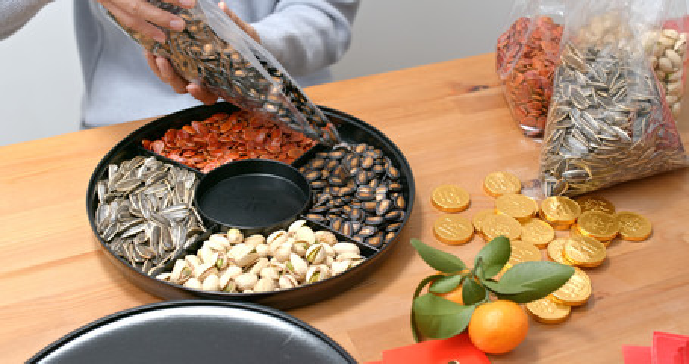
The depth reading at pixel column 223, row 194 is 39.9 inches.
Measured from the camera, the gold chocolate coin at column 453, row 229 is 38.1 inches away.
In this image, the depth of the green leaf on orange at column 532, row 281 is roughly 32.0 inches.
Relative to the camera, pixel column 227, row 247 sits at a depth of 36.2 inches.
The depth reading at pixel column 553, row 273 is 31.6 inches.
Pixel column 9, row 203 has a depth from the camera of 39.8 inches.
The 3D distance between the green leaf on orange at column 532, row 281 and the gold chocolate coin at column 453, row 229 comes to 6.6 inches.
